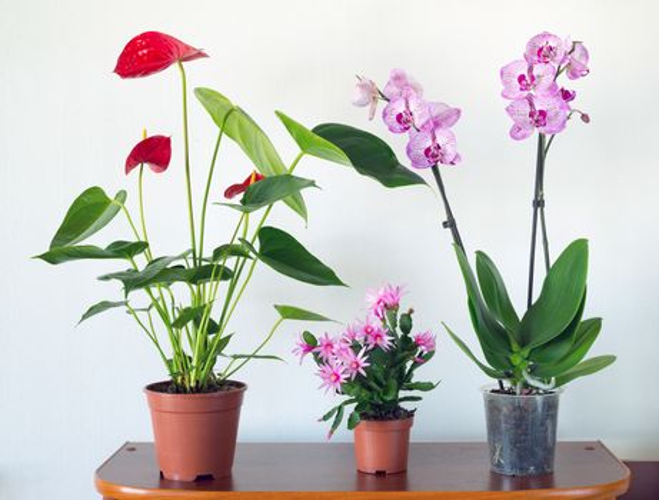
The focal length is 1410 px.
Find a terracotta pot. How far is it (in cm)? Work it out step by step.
Location: (195, 430)
Edge pixels: (170, 479), (229, 380)
Size in pixels = sqrt((229 - 170)**2 + (479 - 380)**2) = 115 px
Real size ~ 16.9 cm
Distance from the camera = focal length * real size / size in pixels = 1410 * 16.9 / 115 = 207.2 cm
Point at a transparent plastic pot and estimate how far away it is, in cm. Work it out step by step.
Location: (521, 432)
Edge pixels: (518, 396), (526, 475)
Size in pixels = sqrt((526 - 518)**2 + (475 - 396)**2) = 79 px
Real size ~ 11.8 cm
Distance from the camera = focal length * real size / size in pixels = 1410 * 11.8 / 79 = 210.6 cm
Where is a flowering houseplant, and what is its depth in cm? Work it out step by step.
Location: (372, 366)
Edge pixels: (358, 467), (388, 285)
Size in pixels = sqrt((388 - 358)**2 + (467 - 285)**2) = 184 px
Real size ~ 28.0 cm
Distance from the camera = focal length * real size / size in pixels = 1410 * 28.0 / 184 = 214.6 cm
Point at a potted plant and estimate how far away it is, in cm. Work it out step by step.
Location: (197, 272)
Edge pixels: (185, 45), (197, 473)
Size in pixels = sqrt((197 - 185)**2 + (473 - 45)**2) = 428 px
Real size ~ 63.6 cm
Distance from the camera = focal length * real size / size in pixels = 1410 * 63.6 / 428 = 209.5 cm
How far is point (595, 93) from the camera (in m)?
2.420
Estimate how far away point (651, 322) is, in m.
2.415
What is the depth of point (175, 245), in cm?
243.8
